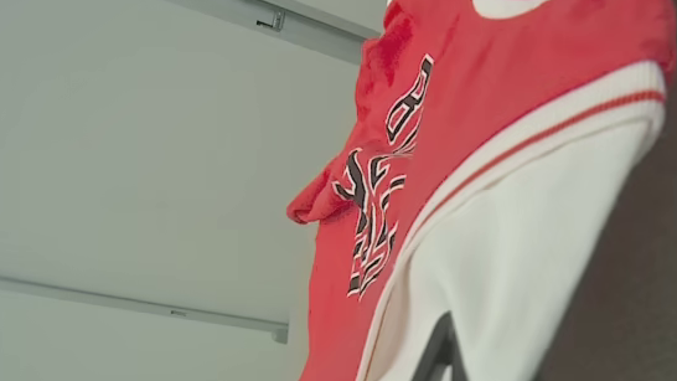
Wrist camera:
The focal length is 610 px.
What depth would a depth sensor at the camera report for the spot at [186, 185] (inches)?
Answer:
45.2
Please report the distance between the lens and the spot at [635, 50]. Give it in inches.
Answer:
4.9
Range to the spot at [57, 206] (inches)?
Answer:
47.3
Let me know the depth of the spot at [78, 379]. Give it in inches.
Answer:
50.3
